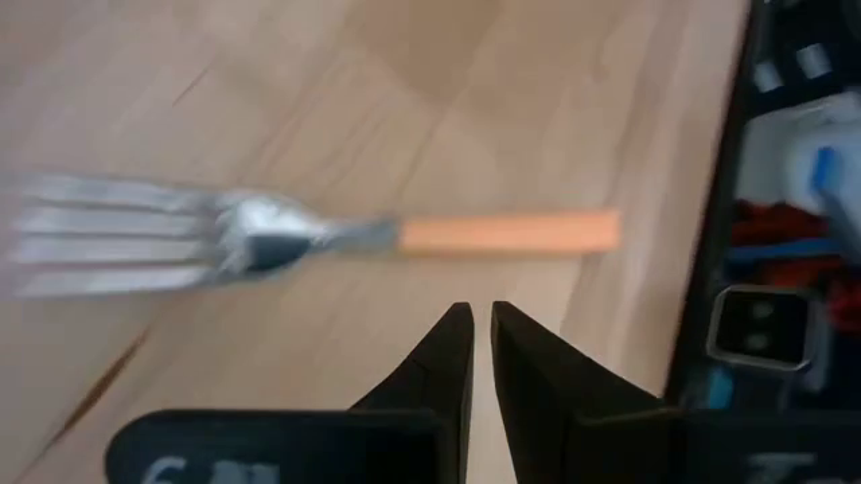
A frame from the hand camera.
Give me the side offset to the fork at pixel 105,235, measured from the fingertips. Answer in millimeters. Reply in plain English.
Measured left/right from the fingertips, the fork at pixel 105,235 sits 89 mm left.

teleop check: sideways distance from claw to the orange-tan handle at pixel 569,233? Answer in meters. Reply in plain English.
The left/right gap between the gripper fingers and the orange-tan handle at pixel 569,233 measures 0.047 m right.

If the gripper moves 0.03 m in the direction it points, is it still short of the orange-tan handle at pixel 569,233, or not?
yes

